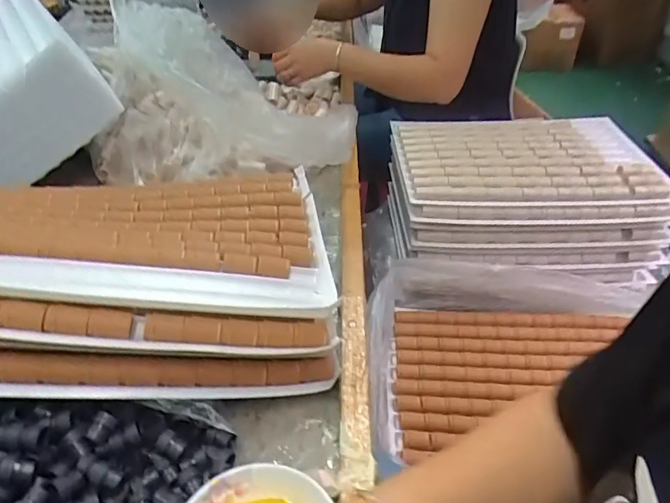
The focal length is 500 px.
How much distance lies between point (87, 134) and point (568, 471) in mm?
772

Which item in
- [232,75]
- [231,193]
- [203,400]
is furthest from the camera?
[232,75]

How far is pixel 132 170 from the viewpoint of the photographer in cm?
77.9

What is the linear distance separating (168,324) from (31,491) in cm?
16.1

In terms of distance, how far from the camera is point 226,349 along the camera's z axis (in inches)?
17.76

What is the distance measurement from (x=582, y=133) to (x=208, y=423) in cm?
89.2

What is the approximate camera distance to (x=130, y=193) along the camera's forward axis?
64.3 cm

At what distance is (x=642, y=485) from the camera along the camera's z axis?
0.752ft

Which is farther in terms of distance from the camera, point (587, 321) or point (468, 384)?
point (587, 321)

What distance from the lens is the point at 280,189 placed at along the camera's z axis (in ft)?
2.156

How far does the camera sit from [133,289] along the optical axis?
44.6 cm

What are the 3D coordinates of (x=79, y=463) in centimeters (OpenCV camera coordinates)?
(-21.5, 17.8, 41.2)

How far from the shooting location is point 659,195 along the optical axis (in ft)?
2.715

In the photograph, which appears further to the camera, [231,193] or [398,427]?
[398,427]

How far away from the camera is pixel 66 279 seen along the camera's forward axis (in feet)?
1.452

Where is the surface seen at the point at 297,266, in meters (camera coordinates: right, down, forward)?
(-0.041, 0.016, 0.546)

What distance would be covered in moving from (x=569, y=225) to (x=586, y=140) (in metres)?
0.228

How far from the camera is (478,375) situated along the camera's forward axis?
0.784 meters

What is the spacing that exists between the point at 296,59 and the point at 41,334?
78.0cm

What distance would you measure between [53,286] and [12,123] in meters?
0.400

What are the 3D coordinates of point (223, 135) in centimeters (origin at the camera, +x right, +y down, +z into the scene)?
(-17.1, -17.8, 76.3)

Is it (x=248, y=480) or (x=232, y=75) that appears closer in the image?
(x=248, y=480)

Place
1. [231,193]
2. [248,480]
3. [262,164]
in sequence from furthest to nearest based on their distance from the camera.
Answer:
1. [262,164]
2. [231,193]
3. [248,480]
